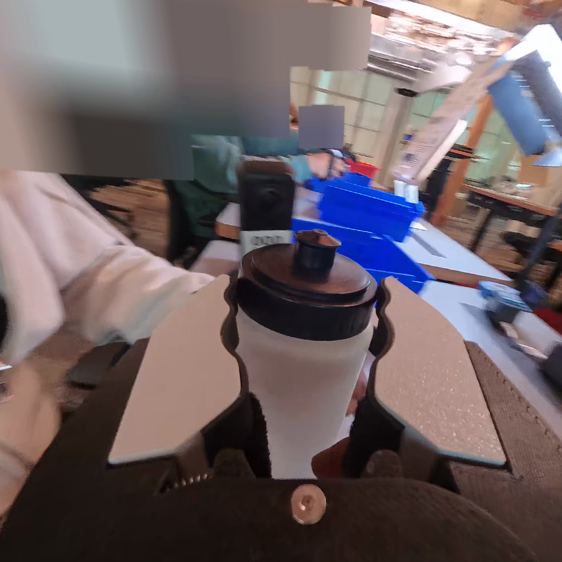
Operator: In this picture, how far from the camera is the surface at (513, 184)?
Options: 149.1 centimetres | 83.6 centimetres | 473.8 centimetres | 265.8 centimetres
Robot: 265.8 centimetres
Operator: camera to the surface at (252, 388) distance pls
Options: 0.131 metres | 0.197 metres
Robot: 0.131 metres
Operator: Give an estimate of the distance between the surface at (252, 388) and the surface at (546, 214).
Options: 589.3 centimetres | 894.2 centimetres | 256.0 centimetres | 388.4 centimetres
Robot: 256.0 centimetres
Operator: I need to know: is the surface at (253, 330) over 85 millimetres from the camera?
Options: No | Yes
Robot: Yes
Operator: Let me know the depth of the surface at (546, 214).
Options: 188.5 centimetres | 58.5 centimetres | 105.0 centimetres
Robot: 188.5 centimetres
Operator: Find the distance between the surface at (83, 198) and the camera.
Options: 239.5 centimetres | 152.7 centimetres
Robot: 239.5 centimetres
